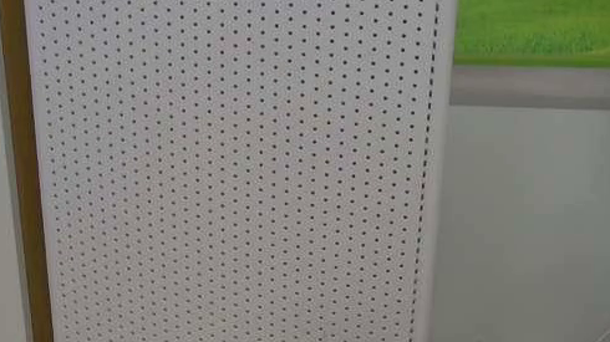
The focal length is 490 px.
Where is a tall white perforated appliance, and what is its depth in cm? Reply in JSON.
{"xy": [237, 184], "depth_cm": 63.5}
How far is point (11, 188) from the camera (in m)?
0.70
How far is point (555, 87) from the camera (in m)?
1.04
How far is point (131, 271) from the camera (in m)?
0.68
